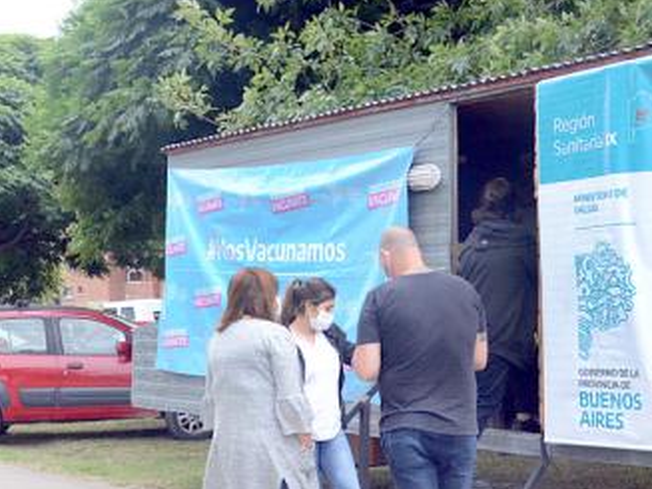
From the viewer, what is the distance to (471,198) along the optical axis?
10.2 metres

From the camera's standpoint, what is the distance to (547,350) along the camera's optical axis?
22.6ft

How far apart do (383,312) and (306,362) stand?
1.09 metres

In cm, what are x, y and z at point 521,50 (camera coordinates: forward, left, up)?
(1050, -159, 158)

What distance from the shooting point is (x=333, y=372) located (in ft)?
22.5

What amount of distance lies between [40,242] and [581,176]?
74.1 ft

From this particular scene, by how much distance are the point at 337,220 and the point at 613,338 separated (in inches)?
95.2

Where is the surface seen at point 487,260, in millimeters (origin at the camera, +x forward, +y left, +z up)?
(7597, -961, -98)

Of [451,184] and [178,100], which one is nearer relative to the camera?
[451,184]

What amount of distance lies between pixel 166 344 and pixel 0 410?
5.16 meters

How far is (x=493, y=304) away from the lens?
24.9ft

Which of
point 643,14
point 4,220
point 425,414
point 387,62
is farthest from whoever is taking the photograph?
point 4,220

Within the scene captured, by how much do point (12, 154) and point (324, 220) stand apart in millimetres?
17141

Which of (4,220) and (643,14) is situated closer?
(643,14)

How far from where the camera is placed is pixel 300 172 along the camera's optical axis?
871cm

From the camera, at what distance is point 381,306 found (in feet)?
18.8

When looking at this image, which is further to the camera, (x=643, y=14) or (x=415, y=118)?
(x=643, y=14)

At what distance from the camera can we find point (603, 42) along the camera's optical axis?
10.1 meters

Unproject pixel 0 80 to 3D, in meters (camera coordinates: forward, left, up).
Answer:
(24.83, 6.44, 3.24)

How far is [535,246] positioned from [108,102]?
279 inches

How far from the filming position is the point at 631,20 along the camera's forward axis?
382 inches

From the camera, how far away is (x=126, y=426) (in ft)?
53.0

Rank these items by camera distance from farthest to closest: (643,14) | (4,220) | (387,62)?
(4,220) > (387,62) > (643,14)
